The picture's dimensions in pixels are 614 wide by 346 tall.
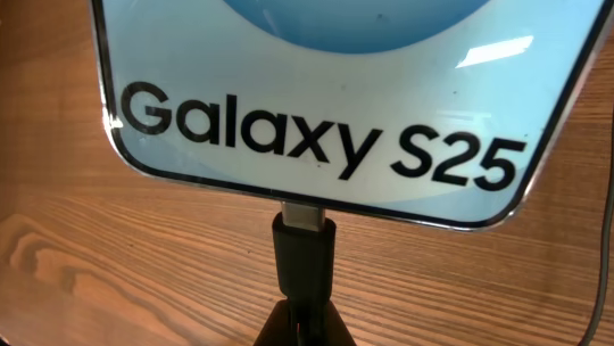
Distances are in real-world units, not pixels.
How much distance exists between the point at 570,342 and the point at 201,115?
29.4cm

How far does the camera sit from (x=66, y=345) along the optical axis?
1.853 ft

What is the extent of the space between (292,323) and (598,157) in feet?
0.852

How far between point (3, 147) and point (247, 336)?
0.653m

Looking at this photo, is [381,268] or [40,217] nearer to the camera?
[381,268]

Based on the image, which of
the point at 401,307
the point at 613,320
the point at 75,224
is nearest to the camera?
the point at 613,320

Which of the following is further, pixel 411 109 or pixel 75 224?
pixel 75 224

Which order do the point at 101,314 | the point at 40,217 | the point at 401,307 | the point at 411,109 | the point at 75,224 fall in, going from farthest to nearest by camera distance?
the point at 40,217 → the point at 75,224 → the point at 101,314 → the point at 401,307 → the point at 411,109

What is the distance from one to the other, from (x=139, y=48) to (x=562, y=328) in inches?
11.88

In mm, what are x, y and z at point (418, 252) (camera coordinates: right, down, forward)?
(91, 64, 298)

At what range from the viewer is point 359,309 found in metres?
0.321

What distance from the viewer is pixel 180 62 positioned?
0.201 feet

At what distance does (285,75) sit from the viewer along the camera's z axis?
0.059m

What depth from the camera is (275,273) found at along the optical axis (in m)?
0.370

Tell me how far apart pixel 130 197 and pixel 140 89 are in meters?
0.483

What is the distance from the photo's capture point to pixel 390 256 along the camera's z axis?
12.19 inches

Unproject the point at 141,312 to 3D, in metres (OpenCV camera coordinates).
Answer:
(-0.216, 0.182, 0.475)

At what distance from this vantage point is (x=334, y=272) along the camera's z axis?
0.333m

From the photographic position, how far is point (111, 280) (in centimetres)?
51.0

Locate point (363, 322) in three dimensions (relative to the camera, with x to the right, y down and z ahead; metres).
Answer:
(0.049, 0.131, 0.319)

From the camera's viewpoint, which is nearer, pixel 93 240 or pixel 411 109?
pixel 411 109

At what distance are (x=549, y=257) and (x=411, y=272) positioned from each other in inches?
3.88

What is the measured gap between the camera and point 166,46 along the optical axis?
61mm
